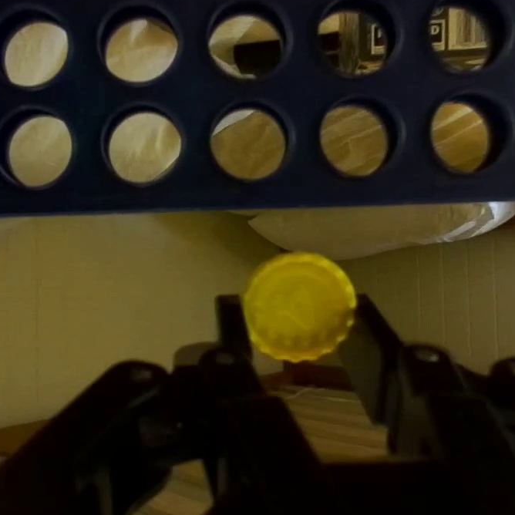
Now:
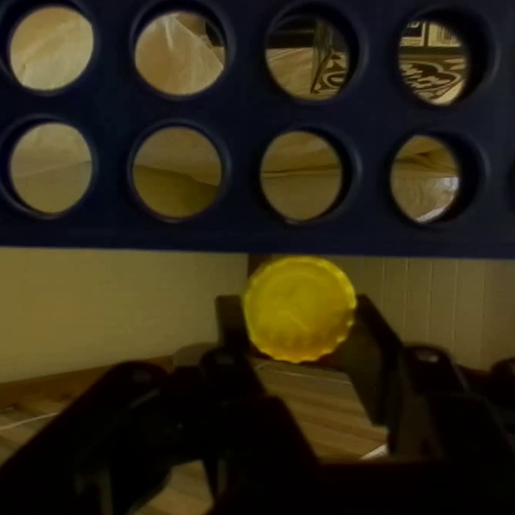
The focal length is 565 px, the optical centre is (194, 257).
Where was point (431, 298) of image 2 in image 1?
[470, 314]
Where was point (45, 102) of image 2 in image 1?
[140, 91]
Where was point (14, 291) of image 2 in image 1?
[56, 328]
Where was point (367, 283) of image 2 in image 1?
[402, 302]
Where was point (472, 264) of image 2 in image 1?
[510, 276]
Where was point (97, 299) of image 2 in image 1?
[135, 332]
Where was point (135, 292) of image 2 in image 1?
[172, 324]
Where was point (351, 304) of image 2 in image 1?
on the gripper
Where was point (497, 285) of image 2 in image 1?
out of view
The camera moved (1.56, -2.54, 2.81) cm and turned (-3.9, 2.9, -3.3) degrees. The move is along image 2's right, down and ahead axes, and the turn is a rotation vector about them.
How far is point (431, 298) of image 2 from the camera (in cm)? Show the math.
In image 1: (470, 314)
Lens distortion: small
Without the rotation = (470, 314) rotated by (3.9, -2.9, 3.3) degrees = (432, 289)
Shift in y = 289 − 298 = -9 px, too small to triangulate
Depth by eye ≈ 167.7 cm
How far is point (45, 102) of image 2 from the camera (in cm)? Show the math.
In image 1: (140, 91)
Lens distortion: small
Without the rotation = (140, 91) rotated by (3.9, -2.9, 3.3) degrees = (120, 43)
Shift in x = 120 − 45 = 75 px
Pixels from centre = 120 − 194 = -74 px
Depth = (focal length × move right − pixels from centre × move ahead) ÷ shift = (565 × 1.56 − (-74) × 2.81) ÷ 75 = (881.4 − (-207.94)) ÷ 75 = 1089.34 ÷ 75 = 14.5 cm
